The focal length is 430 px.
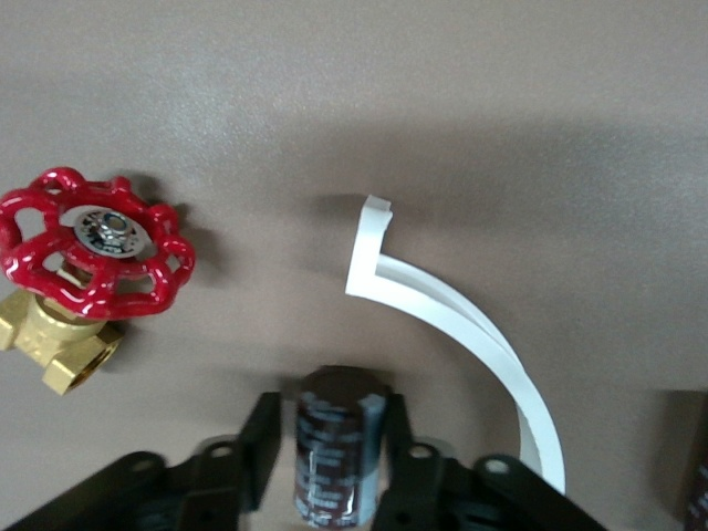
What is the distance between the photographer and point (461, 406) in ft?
0.516

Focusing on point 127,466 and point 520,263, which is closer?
point 127,466

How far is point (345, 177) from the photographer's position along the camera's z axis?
13.9cm

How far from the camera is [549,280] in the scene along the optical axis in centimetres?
14.3

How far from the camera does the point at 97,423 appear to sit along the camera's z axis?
0.172 meters

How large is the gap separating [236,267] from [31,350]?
0.071 meters

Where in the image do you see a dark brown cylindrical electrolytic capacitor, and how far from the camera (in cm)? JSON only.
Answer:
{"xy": [337, 437], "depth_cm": 13.2}

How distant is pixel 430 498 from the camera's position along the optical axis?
0.091 m

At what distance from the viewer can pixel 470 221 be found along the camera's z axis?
0.140m

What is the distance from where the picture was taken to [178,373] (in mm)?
163

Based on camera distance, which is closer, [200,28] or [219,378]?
[200,28]

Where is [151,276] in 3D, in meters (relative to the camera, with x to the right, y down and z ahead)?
(-0.057, 0.002, 0.118)

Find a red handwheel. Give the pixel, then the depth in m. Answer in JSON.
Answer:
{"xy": [89, 250], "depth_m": 0.112}

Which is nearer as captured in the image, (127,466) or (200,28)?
(127,466)

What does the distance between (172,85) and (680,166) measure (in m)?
0.161

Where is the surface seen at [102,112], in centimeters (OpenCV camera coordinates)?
(-8.4, -5.2, 13.9)

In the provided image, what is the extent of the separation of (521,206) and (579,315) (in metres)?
0.043

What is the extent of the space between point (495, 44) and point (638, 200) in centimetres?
6.6

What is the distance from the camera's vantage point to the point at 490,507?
0.102 m
